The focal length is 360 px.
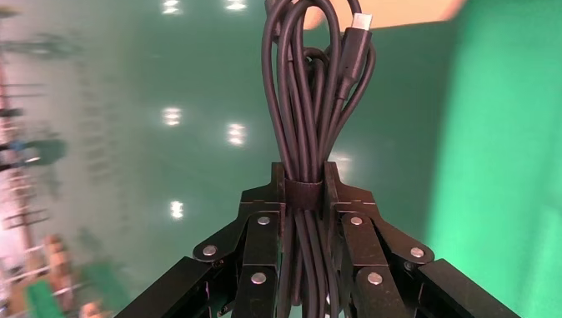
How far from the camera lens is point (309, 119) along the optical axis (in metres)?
0.150

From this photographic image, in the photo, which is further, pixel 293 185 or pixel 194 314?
pixel 293 185

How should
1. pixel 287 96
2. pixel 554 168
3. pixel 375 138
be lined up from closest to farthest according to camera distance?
pixel 287 96 < pixel 554 168 < pixel 375 138

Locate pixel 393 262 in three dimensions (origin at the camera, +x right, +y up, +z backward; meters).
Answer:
(0.034, -0.031, -0.108)

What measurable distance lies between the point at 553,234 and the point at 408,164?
16.2 cm

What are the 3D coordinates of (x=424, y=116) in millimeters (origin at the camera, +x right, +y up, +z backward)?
(169, 50, -425)

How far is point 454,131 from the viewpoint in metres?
0.404

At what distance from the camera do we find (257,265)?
100 millimetres

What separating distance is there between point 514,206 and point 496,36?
0.575 feet

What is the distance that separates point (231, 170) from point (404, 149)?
36.5 centimetres

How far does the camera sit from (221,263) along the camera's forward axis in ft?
0.347

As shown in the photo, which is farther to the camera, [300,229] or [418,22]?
[418,22]

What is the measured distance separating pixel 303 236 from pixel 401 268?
0.178ft

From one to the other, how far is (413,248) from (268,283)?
0.047 metres

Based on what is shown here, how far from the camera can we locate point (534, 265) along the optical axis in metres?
0.369

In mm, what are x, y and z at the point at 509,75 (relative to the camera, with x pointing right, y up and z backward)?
(228, 83, -359)

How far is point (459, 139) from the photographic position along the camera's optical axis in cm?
40.2

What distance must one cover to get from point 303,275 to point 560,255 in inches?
13.11

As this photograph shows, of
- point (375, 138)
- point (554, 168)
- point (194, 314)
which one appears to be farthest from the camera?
point (375, 138)

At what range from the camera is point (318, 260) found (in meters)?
0.152

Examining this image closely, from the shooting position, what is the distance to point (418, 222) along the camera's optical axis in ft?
1.481

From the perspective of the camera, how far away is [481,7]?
0.365 meters

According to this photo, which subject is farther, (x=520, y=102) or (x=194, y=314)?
(x=520, y=102)
